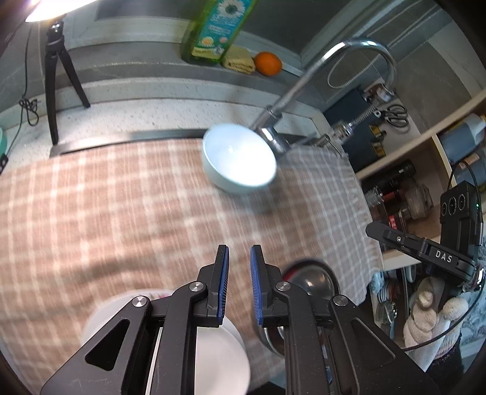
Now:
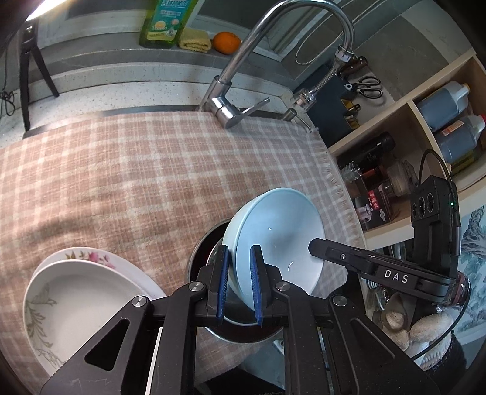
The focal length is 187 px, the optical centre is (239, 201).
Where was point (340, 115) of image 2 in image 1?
[367, 142]
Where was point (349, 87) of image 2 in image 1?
[378, 114]
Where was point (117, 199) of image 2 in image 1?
[179, 237]
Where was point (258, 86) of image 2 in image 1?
[294, 109]
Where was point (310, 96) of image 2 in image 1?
[349, 129]
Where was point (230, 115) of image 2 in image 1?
[281, 149]
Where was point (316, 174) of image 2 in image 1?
[346, 200]
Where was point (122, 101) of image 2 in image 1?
[165, 120]
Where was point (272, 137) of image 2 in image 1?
[311, 166]
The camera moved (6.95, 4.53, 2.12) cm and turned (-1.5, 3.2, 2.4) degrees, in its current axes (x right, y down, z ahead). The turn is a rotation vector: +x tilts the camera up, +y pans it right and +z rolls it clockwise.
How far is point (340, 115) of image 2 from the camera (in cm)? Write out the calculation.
In image 1: (367, 142)
Lens distortion: too large to triangulate
Depth by eye ≈ 48.0 cm
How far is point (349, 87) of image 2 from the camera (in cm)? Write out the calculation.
In image 1: (378, 114)
Lens distortion: too large to triangulate
Depth by eye ≈ 42.9 cm
